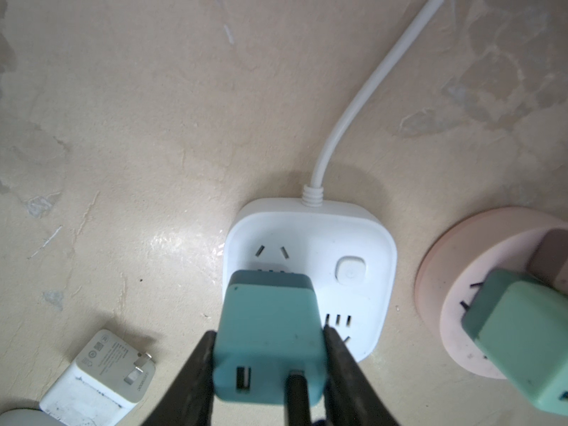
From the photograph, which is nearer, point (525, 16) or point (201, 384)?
point (201, 384)

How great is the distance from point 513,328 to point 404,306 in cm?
6.4

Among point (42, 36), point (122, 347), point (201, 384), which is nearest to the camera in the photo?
point (201, 384)

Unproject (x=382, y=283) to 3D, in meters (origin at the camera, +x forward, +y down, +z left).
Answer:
(0.137, 0.036, -0.054)

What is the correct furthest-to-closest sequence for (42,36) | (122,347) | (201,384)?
1. (122,347)
2. (42,36)
3. (201,384)

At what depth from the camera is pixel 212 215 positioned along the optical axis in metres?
0.155

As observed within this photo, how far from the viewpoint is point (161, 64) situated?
0.417 ft

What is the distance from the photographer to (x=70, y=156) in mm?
140

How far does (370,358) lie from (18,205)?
0.899ft

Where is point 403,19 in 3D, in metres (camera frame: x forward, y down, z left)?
(0.126, -0.093, -0.060)

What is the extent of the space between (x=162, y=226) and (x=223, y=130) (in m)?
0.073

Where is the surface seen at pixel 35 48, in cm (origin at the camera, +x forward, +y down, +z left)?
(12.2, -8.5, 13.7)

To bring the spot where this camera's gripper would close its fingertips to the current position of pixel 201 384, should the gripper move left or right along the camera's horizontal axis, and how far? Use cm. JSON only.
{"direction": "left", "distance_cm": 1.8}

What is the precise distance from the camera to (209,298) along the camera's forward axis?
175mm

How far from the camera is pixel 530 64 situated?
135 millimetres

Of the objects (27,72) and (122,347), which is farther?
(122,347)

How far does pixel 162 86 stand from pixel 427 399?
0.977ft

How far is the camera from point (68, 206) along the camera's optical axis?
15.0 centimetres

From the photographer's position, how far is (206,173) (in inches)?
5.76

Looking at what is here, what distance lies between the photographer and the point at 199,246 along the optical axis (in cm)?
16.2

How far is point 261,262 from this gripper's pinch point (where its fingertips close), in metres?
0.043

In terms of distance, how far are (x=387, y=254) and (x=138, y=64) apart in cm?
16.7

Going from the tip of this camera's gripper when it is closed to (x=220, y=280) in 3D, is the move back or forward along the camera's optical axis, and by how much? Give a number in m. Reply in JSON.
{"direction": "forward", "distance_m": 0.076}

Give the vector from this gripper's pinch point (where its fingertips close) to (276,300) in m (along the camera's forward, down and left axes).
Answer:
(0.007, -0.015, -0.004)

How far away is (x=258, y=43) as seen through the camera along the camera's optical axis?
0.413 feet

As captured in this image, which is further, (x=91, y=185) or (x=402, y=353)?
(x=402, y=353)

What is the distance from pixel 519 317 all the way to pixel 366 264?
2.79 inches
